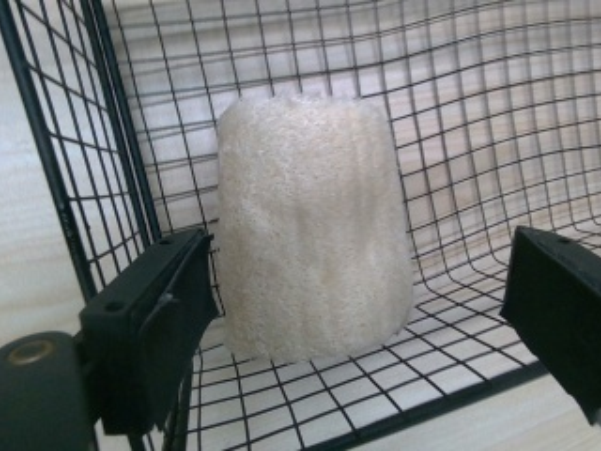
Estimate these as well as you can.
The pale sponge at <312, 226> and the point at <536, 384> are 18.2 centimeters apart.
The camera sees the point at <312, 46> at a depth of 17.2 centimeters.
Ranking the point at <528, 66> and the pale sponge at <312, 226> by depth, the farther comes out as the point at <528, 66>.
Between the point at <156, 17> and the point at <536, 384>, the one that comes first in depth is the point at <156, 17>.
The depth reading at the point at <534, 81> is 19.8 centimeters.
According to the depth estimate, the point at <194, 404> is 17.4 centimeters from the camera.
